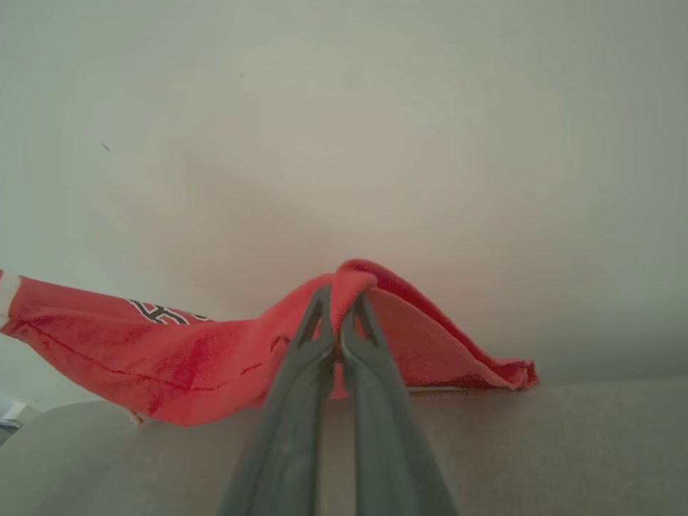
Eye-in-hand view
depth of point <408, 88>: 24.4 cm.
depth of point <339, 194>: 30.1 cm.
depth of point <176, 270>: 40.5 cm.
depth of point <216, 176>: 32.2 cm.
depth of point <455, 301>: 32.9 cm.
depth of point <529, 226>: 27.2 cm.
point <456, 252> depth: 30.1 cm.
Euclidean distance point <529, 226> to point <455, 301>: 9.6 cm.
